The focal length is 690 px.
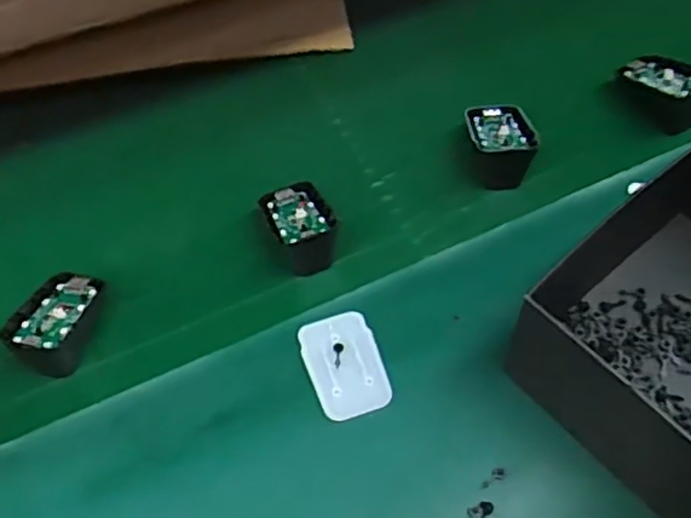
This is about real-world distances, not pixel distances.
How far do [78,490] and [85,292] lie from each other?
12.7 centimetres

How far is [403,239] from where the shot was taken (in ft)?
1.61

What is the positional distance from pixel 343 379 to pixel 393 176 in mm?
179

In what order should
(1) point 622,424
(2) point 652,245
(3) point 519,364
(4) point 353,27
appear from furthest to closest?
(4) point 353,27 > (2) point 652,245 > (3) point 519,364 > (1) point 622,424

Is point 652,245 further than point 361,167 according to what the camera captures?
No

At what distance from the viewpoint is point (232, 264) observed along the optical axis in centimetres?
48.2

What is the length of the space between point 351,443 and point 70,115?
396mm

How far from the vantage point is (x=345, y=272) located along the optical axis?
1.548 feet

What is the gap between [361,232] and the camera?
19.36 inches

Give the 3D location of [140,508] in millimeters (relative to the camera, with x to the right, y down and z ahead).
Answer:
(-118, 144, 395)

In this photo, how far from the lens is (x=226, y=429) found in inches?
16.40

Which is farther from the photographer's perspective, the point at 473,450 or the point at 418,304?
the point at 418,304

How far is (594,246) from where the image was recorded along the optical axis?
1.463ft

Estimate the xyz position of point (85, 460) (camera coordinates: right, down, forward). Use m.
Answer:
(-0.157, 0.122, 0.413)

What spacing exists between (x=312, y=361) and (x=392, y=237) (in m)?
0.11

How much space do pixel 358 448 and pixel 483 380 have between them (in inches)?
3.38

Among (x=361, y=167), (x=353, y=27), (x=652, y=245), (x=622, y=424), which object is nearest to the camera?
(x=622, y=424)

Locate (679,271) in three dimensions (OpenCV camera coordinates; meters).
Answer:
(0.222, 0.008, 0.462)

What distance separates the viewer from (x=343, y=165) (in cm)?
53.2

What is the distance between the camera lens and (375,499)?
38.2 cm

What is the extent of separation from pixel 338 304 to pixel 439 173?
142 mm

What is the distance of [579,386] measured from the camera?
1.291ft

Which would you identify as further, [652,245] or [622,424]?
[652,245]
